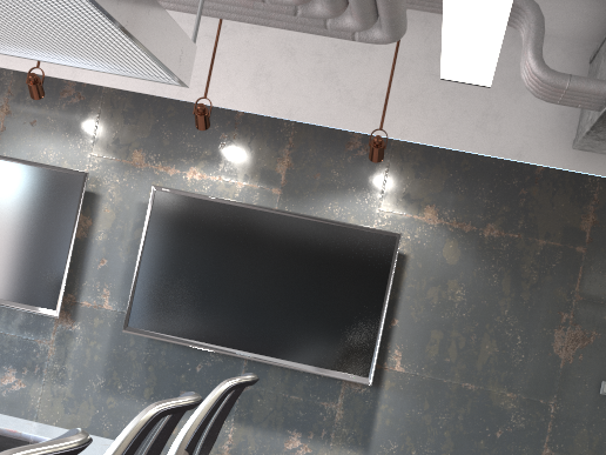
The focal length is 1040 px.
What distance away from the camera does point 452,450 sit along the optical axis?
6405 millimetres

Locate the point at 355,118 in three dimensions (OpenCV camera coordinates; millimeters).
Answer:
(331, -691, 6651)

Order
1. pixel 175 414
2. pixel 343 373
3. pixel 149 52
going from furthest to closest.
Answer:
pixel 343 373 > pixel 149 52 > pixel 175 414

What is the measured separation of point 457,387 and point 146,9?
11.2 feet

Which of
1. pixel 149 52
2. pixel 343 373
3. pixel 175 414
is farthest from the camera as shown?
pixel 343 373

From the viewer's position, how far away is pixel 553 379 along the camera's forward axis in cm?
637

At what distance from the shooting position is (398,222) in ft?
21.5

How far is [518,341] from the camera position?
6412 mm

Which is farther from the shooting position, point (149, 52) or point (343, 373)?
point (343, 373)

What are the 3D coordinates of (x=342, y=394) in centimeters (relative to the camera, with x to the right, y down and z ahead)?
(25, 105, 652)

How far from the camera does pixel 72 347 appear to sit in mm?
6755

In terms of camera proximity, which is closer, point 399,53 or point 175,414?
point 175,414

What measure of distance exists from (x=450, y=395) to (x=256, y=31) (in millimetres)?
2628

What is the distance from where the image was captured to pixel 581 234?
6421 millimetres

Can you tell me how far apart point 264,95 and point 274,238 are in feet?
3.08

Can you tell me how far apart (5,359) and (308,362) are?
203 cm

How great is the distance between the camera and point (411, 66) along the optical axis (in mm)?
6634

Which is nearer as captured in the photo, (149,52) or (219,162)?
(149,52)

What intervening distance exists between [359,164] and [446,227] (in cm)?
68

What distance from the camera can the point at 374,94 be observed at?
6.65m

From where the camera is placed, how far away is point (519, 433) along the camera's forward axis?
20.9 ft

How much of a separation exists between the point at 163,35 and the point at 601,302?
11.2 ft

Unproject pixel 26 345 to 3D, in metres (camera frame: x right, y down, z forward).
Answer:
(-1.82, 0.77, 6.79)
